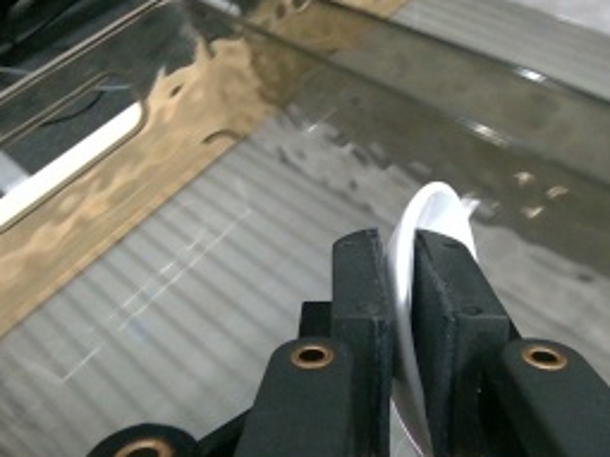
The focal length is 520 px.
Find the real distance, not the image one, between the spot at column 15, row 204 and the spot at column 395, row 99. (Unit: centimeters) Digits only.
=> 15.4
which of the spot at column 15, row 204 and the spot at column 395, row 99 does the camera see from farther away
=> spot at column 15, row 204
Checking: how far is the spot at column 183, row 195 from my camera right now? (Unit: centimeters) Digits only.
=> 25.1
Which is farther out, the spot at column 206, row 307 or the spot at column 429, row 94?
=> spot at column 206, row 307
